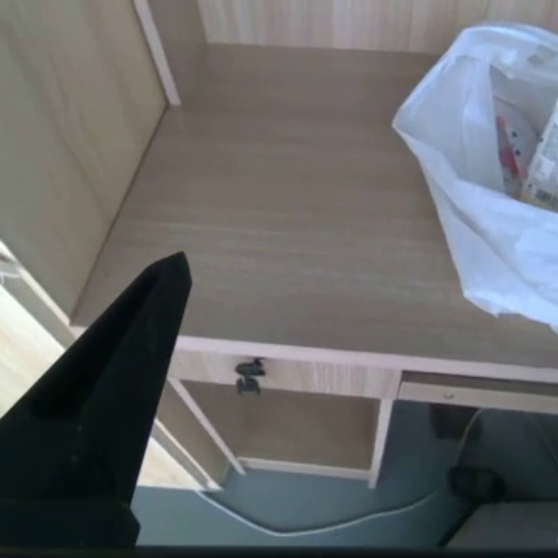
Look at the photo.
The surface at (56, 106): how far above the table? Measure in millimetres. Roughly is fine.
137 mm.
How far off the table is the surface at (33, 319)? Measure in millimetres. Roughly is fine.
29 mm.
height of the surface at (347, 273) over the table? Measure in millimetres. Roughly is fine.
0 mm.
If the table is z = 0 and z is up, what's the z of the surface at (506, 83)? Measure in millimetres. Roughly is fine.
65 mm.
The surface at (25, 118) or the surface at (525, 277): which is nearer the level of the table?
The surface at (525, 277).
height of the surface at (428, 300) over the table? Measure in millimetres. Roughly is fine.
0 mm.
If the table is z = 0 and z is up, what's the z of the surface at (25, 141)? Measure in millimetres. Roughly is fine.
144 mm.
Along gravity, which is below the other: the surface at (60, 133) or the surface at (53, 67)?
The surface at (60, 133).
